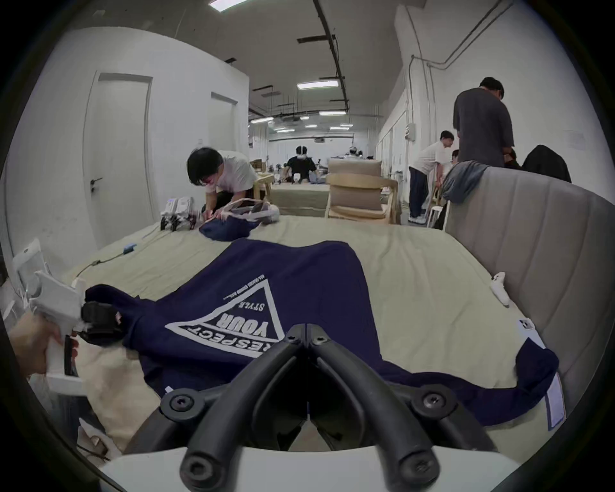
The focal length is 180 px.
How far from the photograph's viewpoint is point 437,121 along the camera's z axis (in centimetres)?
227.7

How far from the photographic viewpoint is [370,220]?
1.327 meters

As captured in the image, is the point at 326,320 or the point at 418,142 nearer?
the point at 326,320

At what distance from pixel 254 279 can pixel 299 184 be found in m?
2.372

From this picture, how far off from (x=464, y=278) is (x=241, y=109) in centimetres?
429.5

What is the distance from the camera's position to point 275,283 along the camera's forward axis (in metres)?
0.433

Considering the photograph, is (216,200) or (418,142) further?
(418,142)

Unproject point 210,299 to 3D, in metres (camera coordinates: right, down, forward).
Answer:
(-0.218, 0.118, 0.364)

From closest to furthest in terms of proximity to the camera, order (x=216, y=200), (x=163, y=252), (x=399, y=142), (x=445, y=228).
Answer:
(x=163, y=252), (x=445, y=228), (x=216, y=200), (x=399, y=142)

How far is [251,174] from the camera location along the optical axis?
1183 millimetres

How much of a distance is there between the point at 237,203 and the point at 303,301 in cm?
71.3

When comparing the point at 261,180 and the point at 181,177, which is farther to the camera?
the point at 181,177

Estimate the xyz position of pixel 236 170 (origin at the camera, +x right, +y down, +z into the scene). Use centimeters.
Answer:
(-46.6, -50.1, 108.1)

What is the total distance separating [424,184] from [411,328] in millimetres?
2744

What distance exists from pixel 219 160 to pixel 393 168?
18.097 feet

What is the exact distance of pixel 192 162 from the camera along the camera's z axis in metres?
0.846

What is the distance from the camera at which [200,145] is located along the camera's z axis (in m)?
2.219

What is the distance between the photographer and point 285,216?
104.9 centimetres

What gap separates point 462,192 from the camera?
0.587m

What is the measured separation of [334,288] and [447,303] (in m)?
0.287

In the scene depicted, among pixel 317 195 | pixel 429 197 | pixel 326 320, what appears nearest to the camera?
pixel 326 320

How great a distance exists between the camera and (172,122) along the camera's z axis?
5.299 feet

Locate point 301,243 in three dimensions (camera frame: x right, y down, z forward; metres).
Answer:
(-0.020, -0.010, 0.666)
